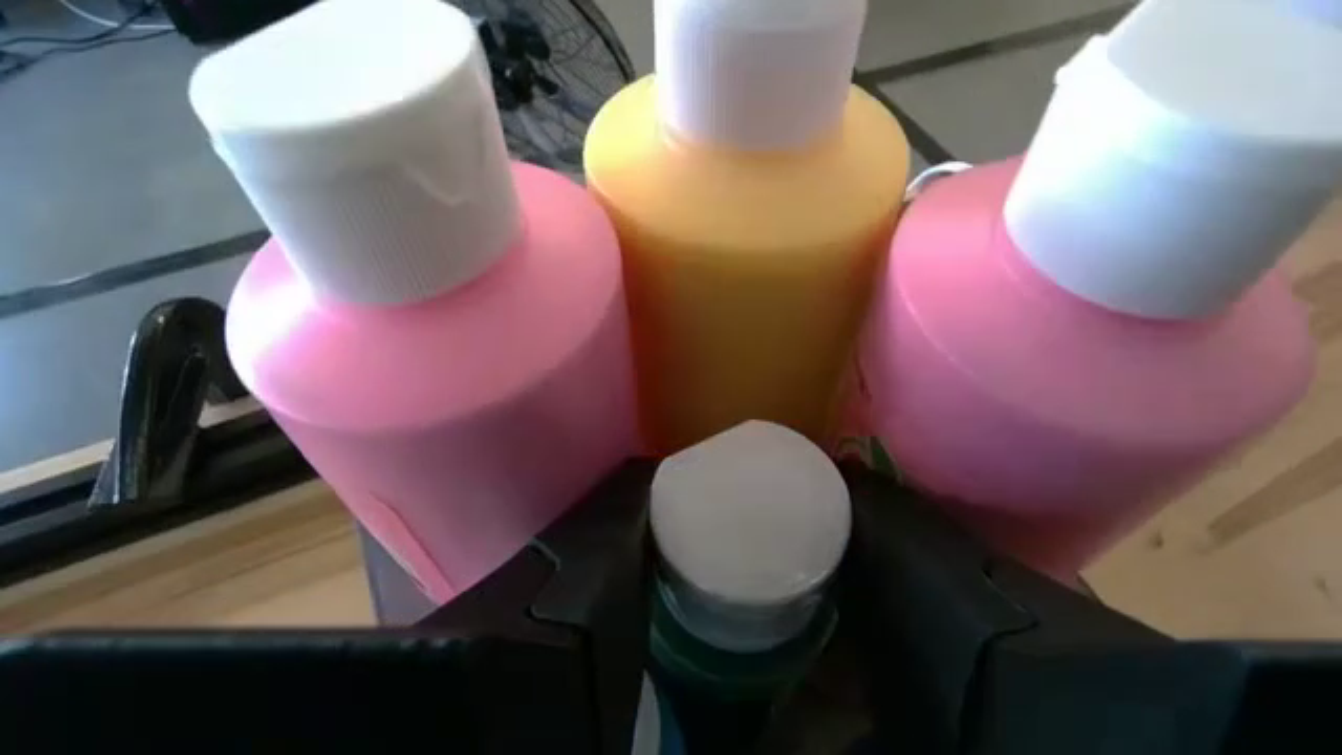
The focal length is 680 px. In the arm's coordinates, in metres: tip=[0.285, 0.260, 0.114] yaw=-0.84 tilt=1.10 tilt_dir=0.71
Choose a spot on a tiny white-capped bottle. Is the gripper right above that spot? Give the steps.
Tiny white-capped bottle: at (749, 514)
Where the gripper would land: (738, 501)
Offset right in the picture: about -0.002 m
Offset up in the picture: about -0.014 m
Picture right, in the arm's axes = (cos(yaw), sin(yaw)) = (cos(-0.84), sin(-0.84)) = (0.667, -0.745)
Picture up, in the arm's axes = (-sin(yaw), cos(yaw)) = (0.745, 0.667)
Move = offset right * picture right + offset up * picture up = -0.002 * (0.667, -0.745) + (-0.014) * (0.745, 0.667) = (-0.012, -0.008) m
Goal = tip + move = (0.285, 0.260) + (-0.012, -0.008) = (0.273, 0.252) m
Distance to move = sqrt((-0.012)^2 + (-0.008)^2) = 0.014 m
Lined up (within 0.02 m)? 0.014 < 0.02, so yes
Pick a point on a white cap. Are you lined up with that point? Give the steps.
White cap: at (724, 630)
Where the gripper would land: (738, 501)
Offset right in the picture: about -0.004 m
Offset up in the picture: about -0.024 m
Picture right, in the arm's axes = (cos(yaw), sin(yaw)) = (cos(-0.84), sin(-0.84)) = (0.667, -0.745)
Picture up, in the arm's axes = (-sin(yaw), cos(yaw)) = (0.745, 0.667)
Move = offset right * picture right + offset up * picture up = -0.004 * (0.667, -0.745) + (-0.024) * (0.745, 0.667) = (-0.021, -0.013) m
Goal = tip + move = (0.285, 0.260) + (-0.021, -0.013) = (0.264, 0.247) m
Distance to move = sqrt((-0.021)^2 + (-0.013)^2) = 0.025 m
Lined up (within 0.02 m)? 0.025 >= 0.02, so no
